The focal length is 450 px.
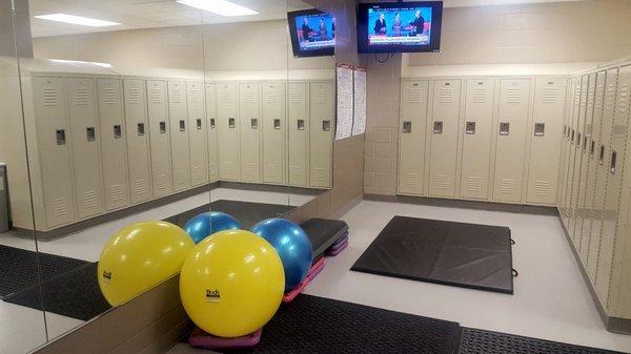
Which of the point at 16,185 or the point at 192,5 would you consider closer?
the point at 16,185

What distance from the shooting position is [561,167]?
5145 millimetres

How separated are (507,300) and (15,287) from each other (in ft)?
10.1

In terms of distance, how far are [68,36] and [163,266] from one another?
126 cm

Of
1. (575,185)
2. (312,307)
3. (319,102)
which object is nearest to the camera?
(312,307)

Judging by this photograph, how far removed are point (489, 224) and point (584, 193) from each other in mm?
1464

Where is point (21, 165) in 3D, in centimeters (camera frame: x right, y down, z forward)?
(-134, -5, 204)

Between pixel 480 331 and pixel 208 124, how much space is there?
8.40 feet

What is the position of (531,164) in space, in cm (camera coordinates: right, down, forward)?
(265, -15, 547)

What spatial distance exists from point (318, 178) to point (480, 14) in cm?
314

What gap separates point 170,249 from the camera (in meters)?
2.50

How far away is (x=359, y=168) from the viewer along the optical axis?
607 centimetres

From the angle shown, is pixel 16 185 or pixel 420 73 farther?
pixel 420 73

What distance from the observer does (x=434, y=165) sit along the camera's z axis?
588 cm

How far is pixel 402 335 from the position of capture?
2.71 meters

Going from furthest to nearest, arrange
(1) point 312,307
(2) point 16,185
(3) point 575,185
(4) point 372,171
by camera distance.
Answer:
1. (4) point 372,171
2. (3) point 575,185
3. (1) point 312,307
4. (2) point 16,185

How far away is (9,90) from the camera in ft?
6.33

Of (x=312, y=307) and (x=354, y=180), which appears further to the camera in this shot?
(x=354, y=180)

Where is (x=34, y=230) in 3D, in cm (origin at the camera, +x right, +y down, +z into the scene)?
(-135, 26, 215)

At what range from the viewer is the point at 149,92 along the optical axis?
3059mm

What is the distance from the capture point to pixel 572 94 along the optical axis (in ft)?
15.6

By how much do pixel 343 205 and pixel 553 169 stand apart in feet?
8.45

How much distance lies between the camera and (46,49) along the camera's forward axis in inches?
82.0
